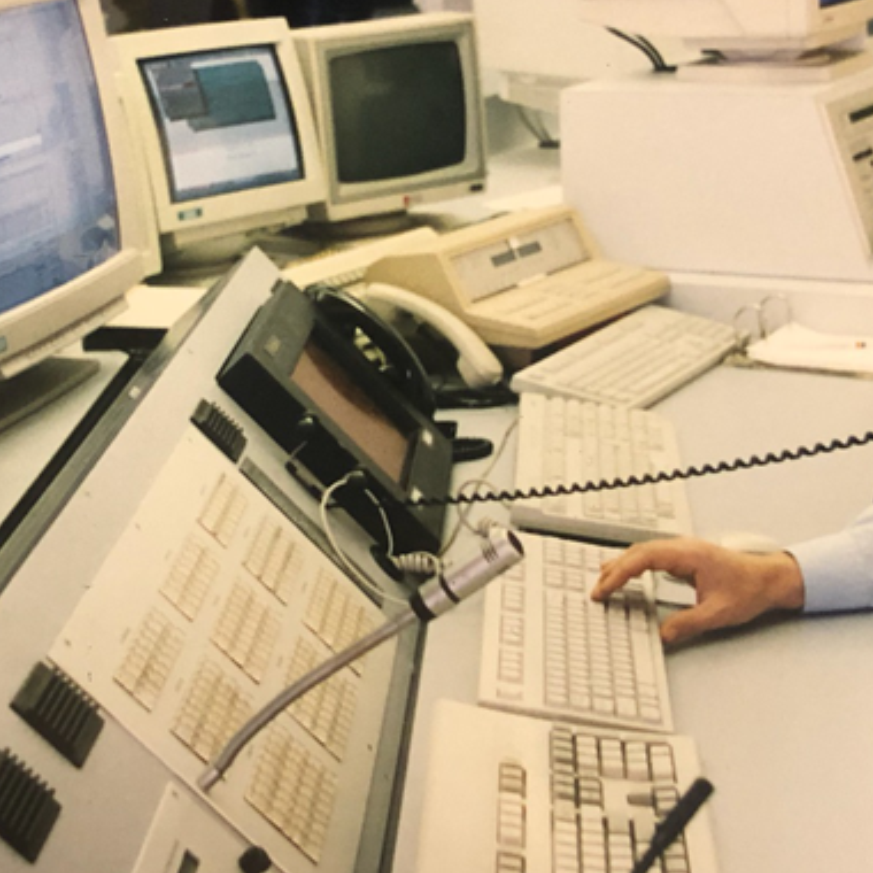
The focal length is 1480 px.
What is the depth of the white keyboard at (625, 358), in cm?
205.1
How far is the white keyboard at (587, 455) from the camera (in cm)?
170.4
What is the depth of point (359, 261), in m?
2.150
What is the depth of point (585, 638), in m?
1.304
